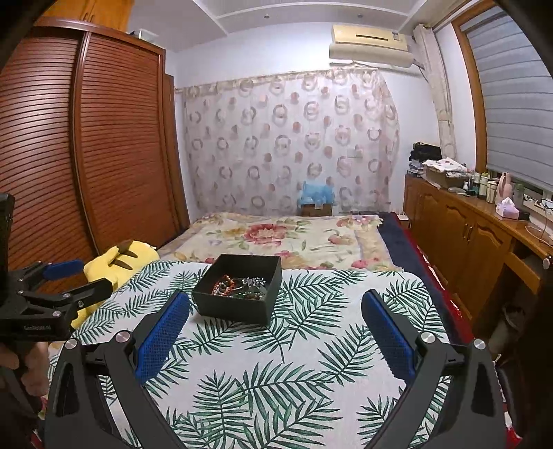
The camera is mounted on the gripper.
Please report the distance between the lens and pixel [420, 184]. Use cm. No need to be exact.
160 cm

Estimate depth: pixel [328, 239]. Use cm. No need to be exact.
121 cm

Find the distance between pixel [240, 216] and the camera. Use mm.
1615 mm

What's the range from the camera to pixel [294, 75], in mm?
1712 mm

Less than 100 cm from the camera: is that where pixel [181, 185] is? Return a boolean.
false

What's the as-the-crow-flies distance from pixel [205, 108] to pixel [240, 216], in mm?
1375 mm

